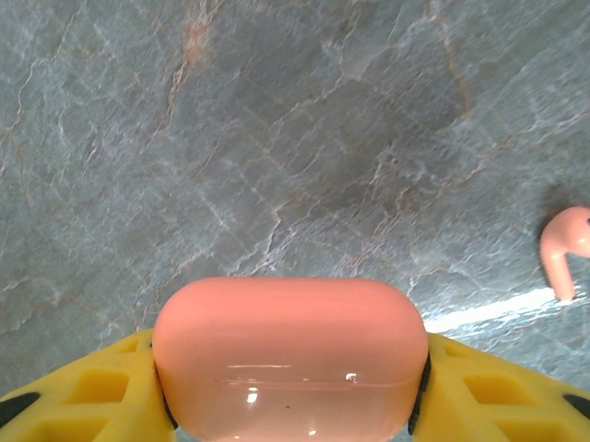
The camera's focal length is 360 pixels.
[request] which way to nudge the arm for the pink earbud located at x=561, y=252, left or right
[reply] Right
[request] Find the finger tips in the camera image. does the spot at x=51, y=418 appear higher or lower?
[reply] Lower
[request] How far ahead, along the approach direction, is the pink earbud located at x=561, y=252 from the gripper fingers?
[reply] 0.028 metres
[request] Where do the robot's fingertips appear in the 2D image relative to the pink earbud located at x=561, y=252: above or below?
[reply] Below
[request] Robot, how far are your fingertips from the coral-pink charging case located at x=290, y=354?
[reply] 0.026 metres
